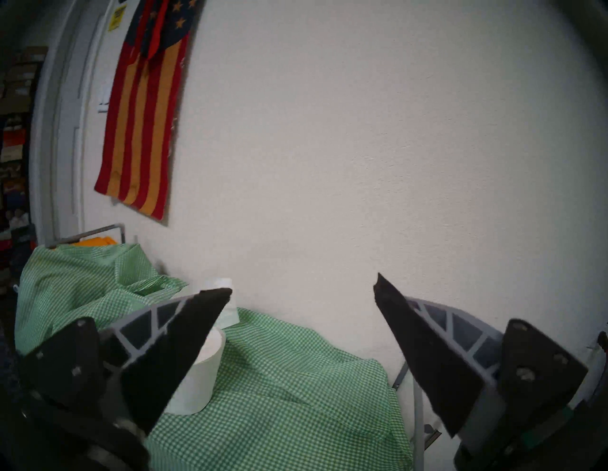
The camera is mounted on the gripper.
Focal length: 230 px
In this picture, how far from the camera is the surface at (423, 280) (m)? approximately 0.413 meters
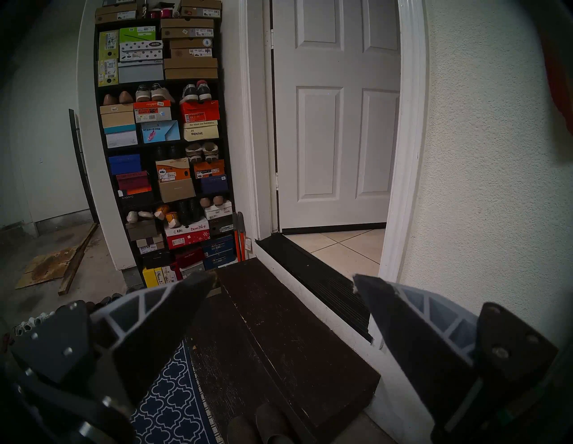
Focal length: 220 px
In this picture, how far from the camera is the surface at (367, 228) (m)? approximately 1.357 meters
